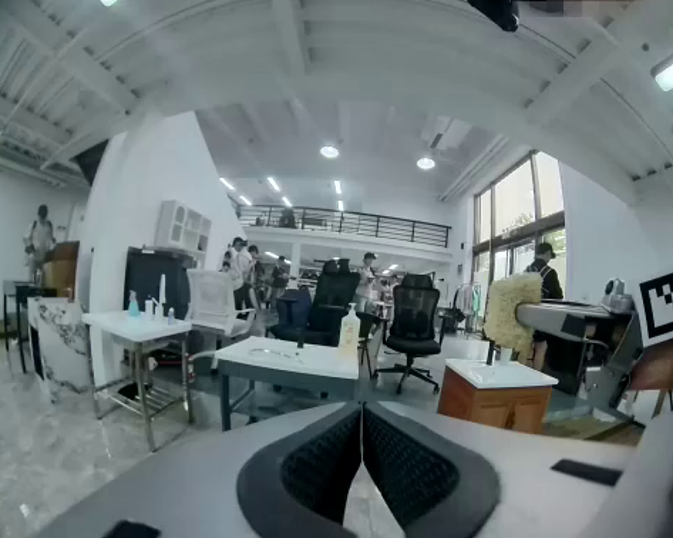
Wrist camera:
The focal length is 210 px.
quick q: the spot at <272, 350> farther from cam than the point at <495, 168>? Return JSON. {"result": false}
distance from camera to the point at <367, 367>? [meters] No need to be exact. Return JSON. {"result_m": 2.1}
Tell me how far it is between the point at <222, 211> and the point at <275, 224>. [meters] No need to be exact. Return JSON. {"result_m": 2.9}
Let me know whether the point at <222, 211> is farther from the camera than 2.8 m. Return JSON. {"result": true}
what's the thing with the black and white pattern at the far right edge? It's a square black and white marker, partly cut off by the edge of the picture.
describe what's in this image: A wide-angle view past dark gripper jaws shows a bright white hall with small tables, black office chairs, several people in the background, a railed balcony and tall windows on the right.
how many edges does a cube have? A cube has 12 edges.
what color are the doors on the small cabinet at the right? They're an orange-brown wood color.
